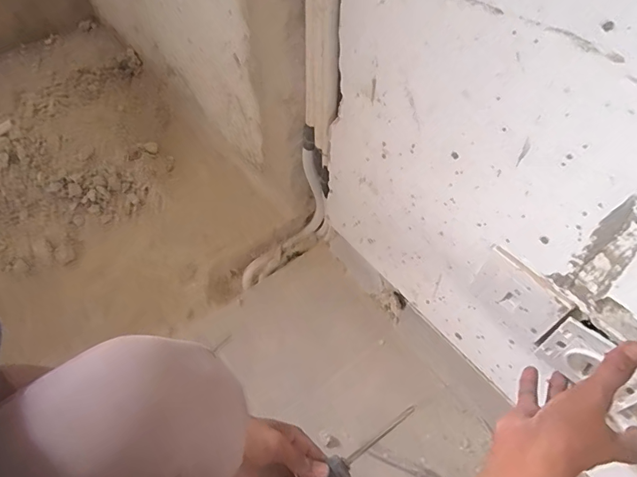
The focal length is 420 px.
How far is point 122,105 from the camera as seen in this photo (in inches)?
39.69

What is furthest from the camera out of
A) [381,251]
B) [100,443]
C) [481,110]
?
[381,251]

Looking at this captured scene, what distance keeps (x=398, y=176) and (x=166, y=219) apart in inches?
21.51

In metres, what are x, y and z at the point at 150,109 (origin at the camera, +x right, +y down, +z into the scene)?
(-0.439, -0.338, 1.066)

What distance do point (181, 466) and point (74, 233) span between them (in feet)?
2.502

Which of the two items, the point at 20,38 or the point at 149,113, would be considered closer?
the point at 149,113

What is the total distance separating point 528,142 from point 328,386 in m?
0.478

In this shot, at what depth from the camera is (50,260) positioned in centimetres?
81.2

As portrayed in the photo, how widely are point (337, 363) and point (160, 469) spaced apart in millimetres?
515

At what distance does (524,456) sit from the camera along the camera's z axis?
327 millimetres

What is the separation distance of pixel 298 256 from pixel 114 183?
44.3 cm

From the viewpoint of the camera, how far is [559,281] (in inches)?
15.86

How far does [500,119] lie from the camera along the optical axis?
367 mm

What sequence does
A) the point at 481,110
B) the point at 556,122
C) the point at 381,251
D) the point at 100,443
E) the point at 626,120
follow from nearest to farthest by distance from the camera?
the point at 100,443
the point at 626,120
the point at 556,122
the point at 481,110
the point at 381,251

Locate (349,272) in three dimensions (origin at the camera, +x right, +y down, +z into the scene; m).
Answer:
(0.057, 0.064, 0.793)

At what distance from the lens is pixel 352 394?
0.678 metres

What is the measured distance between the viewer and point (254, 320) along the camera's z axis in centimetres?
74.5

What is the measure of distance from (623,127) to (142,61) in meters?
1.269

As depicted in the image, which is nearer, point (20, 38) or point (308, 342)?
point (308, 342)

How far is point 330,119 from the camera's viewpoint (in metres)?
0.590

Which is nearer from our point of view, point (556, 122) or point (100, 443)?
point (100, 443)

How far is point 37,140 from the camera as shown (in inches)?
33.79

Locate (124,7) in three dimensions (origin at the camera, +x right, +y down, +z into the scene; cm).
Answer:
(-51.3, -61.2, 107.0)
